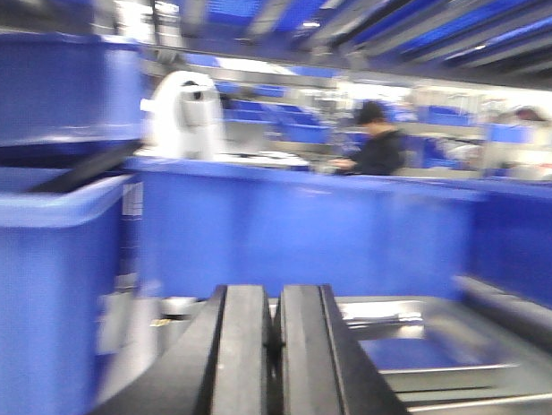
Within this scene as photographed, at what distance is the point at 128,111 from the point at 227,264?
306mm

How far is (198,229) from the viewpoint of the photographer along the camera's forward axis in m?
0.559

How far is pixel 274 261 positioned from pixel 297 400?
0.510 metres

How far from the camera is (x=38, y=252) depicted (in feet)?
0.905

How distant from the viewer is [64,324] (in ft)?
0.971

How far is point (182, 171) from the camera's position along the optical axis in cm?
53.6

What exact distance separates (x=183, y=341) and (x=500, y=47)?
1185 mm

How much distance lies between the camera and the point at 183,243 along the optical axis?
55.5 cm

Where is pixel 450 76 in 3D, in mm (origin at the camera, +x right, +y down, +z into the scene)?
(534, -401, 1355)

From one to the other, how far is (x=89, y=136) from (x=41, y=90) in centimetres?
10.4

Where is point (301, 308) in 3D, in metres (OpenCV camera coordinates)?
(0.006, 0.024, 0.107)

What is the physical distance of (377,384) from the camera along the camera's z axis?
0.269 feet

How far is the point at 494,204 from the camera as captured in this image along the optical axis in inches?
27.00

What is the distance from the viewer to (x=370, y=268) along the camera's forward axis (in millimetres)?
629

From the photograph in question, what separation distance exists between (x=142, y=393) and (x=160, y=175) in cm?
48.1

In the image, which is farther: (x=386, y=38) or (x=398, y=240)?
(x=386, y=38)

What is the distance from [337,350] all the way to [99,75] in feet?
2.268

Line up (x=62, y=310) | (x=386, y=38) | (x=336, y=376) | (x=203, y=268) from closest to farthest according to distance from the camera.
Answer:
(x=336, y=376) → (x=62, y=310) → (x=203, y=268) → (x=386, y=38)

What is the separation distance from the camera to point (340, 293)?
62.5 cm

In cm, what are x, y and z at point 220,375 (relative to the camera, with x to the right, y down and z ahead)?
(-1.0, 3.1, 8.5)

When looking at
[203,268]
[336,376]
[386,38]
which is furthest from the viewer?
[386,38]

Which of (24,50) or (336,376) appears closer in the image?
(336,376)
